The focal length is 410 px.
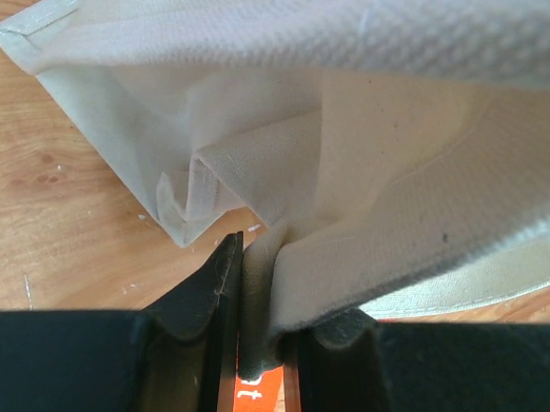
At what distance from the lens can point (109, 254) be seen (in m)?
0.23

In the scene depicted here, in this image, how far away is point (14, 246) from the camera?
0.21 meters

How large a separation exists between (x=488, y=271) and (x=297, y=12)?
5.81 inches

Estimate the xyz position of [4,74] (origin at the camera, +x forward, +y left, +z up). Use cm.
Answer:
(20.3, 13.8, 6.7)

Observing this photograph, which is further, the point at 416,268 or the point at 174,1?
the point at 174,1

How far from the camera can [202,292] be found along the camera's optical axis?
0.298 feet

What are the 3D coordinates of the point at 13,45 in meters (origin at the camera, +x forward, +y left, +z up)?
(0.200, 0.132, 0.081)

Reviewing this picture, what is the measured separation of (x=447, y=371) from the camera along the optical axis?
3.2 centimetres

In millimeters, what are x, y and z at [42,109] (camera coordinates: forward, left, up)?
(211, 123, 51)

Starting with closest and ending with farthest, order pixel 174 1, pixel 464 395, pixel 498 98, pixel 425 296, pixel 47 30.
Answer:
1. pixel 464 395
2. pixel 498 98
3. pixel 174 1
4. pixel 425 296
5. pixel 47 30

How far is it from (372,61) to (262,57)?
0.02 meters

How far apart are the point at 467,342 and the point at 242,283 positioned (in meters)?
0.08

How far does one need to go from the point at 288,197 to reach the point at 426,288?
2.98 inches

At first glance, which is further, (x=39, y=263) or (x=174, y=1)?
(x=39, y=263)

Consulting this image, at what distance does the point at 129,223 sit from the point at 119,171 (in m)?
0.03

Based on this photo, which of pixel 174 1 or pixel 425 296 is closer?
pixel 174 1

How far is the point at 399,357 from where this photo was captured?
3.3 centimetres

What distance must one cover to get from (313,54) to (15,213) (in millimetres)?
202

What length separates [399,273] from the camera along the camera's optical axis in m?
0.07

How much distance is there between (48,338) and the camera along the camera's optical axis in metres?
0.03

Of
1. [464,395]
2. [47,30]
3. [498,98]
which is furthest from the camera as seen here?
[47,30]

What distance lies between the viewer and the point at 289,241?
11.4 cm

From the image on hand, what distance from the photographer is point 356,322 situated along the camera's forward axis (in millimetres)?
76
